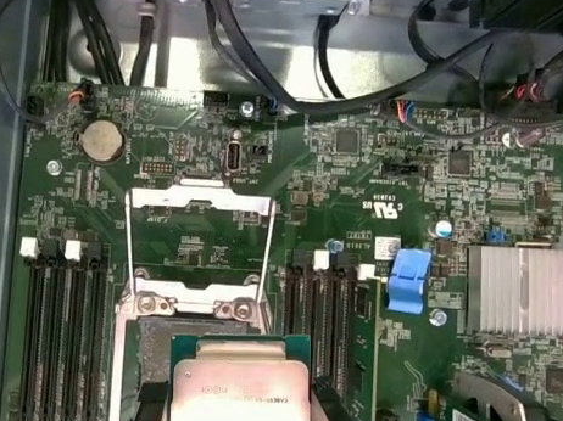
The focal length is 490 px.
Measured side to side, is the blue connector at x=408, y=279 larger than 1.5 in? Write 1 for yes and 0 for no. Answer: 0
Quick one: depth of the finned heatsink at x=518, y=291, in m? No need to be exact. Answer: Maybe 0.23 m.
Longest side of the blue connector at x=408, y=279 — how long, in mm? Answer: Somewhere around 31 mm.
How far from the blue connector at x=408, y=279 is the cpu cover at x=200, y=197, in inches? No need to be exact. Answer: Somewhere around 4 in.
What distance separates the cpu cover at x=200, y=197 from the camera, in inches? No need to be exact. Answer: Close to 9 in.
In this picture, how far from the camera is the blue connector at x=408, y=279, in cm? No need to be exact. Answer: It's about 24 cm away.
